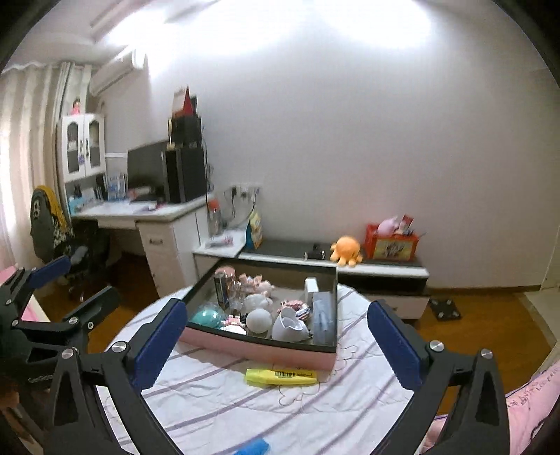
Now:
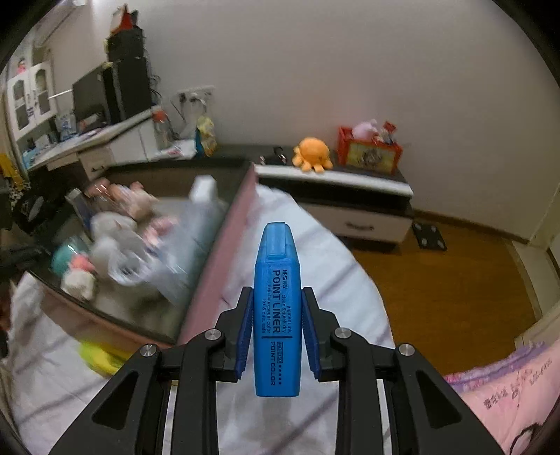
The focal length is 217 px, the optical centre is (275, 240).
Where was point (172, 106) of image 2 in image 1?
[224, 197]
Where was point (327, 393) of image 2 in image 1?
[392, 375]
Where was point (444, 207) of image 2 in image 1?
[457, 281]
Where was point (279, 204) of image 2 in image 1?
[350, 294]
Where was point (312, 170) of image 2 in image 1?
[346, 264]
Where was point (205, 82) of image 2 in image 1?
[254, 180]
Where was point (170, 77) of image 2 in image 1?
[224, 170]
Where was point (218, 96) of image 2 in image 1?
[265, 194]
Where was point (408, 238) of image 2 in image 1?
[426, 314]
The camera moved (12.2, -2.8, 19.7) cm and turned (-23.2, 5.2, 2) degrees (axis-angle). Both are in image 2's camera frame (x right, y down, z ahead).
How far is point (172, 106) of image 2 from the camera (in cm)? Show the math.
Same point in image 1: (224, 197)
Lens distortion: too large to triangulate
Depth ≈ 106.1 cm
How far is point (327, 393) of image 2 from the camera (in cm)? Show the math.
Same point in image 1: (392, 375)
Lens distortion: too large to triangulate
Depth ≈ 12.7 cm
